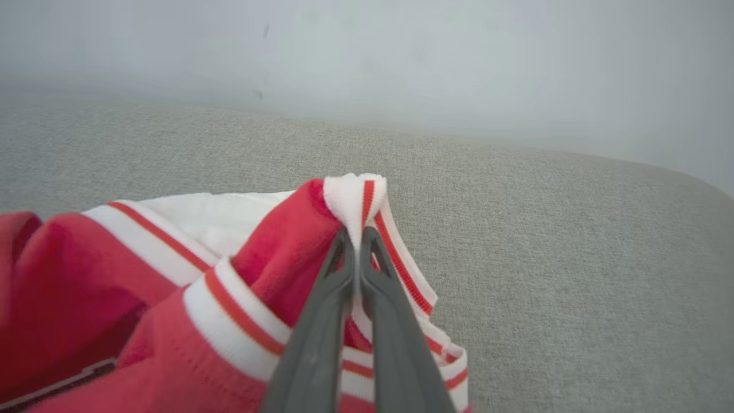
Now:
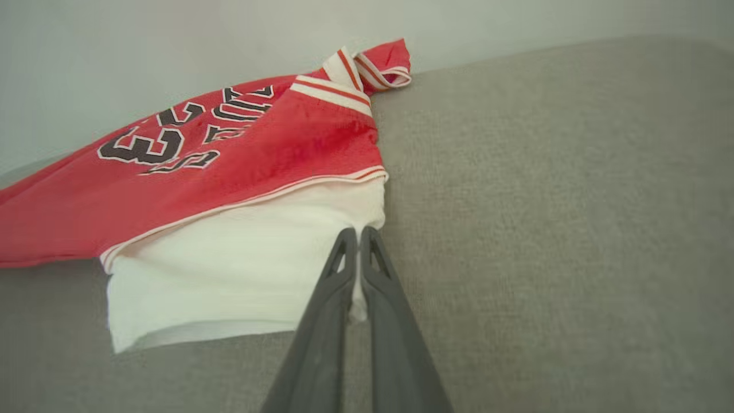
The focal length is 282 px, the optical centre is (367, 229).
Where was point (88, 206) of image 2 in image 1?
out of view
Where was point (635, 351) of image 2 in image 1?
out of view
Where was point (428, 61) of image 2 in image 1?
[464, 107]
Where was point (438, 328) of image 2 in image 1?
out of view
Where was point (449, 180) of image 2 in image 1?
[561, 373]
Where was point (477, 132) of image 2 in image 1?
[580, 291]
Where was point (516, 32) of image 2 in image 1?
[562, 107]
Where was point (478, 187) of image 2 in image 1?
[595, 392]
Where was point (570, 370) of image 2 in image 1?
out of view
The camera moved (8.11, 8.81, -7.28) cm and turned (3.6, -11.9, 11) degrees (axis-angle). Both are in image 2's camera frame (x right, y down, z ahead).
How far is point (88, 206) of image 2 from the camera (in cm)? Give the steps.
Same point in image 1: out of view, so can't triangulate
Estimated depth ≈ 22.2 cm
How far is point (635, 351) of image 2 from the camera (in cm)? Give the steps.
Same point in image 1: out of view, so can't triangulate
Estimated depth ≈ 11.4 cm
